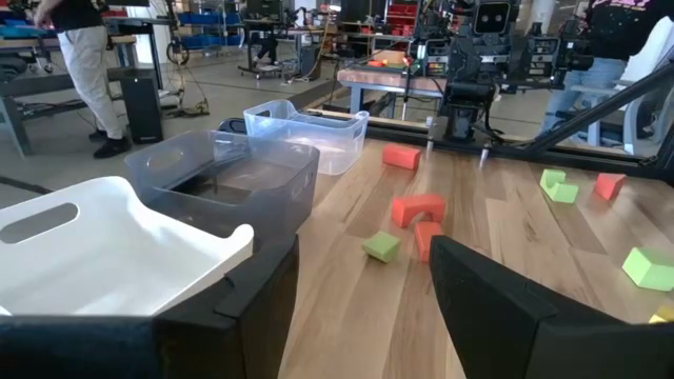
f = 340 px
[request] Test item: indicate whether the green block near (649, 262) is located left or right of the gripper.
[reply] Looks like right.
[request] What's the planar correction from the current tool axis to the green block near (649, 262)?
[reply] You'd move 12.0 inches to the right and 5.1 inches down.
